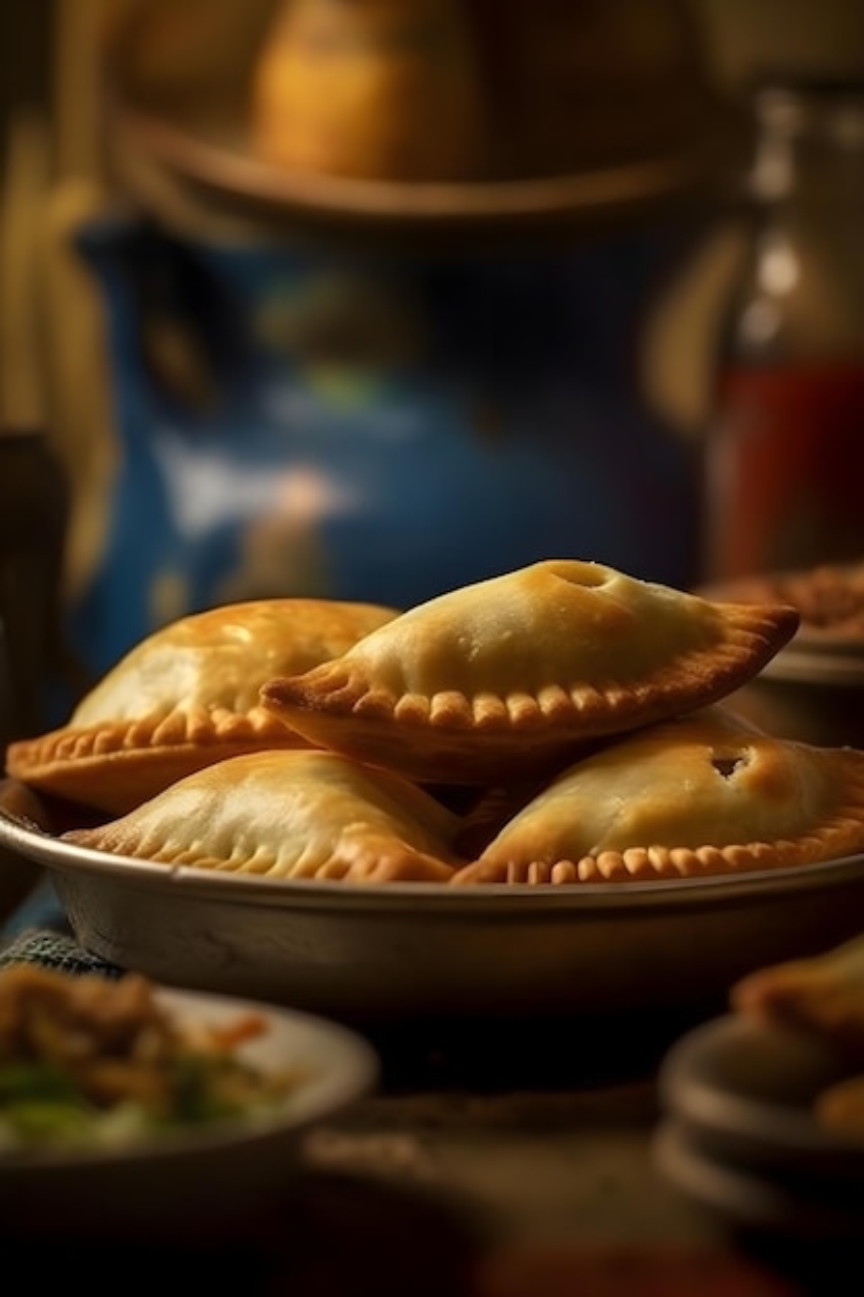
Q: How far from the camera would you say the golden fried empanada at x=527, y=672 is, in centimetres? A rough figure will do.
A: about 93 centimeters
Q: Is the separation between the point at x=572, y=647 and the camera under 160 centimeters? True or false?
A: true
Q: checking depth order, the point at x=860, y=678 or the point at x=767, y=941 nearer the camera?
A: the point at x=767, y=941
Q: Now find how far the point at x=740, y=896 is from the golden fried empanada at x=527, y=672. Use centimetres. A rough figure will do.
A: about 9 centimeters
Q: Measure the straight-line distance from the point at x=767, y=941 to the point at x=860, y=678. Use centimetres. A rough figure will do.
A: about 25 centimeters
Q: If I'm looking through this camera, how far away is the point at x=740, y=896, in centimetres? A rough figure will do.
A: about 86 centimeters
